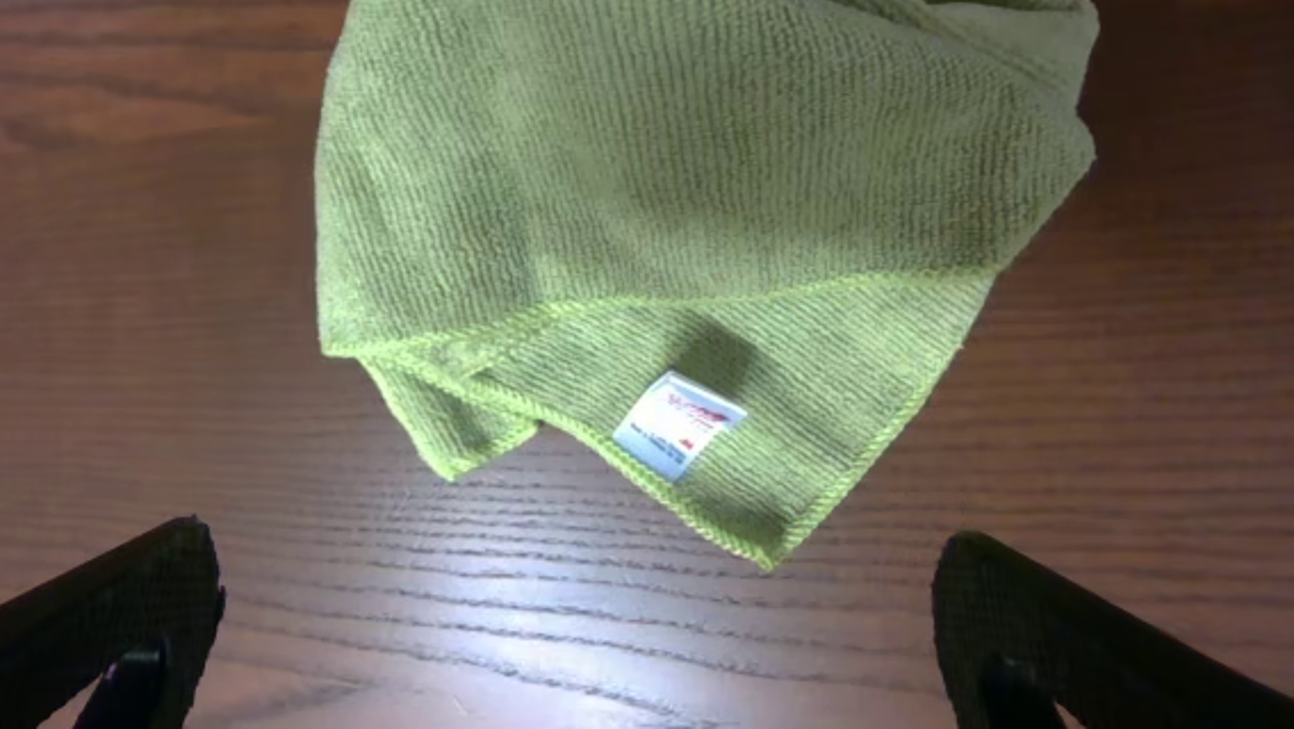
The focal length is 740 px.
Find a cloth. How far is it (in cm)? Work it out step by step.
Position in the image: (691, 181)
Endpoints: (317, 239), (1030, 239)
Span in the image = 1030 − 317 = 713 px
Actual span ≈ 14.9 cm
Depth = focal length × actual span ÷ span in the image = 740 × 14.9 ÷ 713 = 15.5 cm
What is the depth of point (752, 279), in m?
0.158
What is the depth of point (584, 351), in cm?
20.0
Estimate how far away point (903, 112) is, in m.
0.137
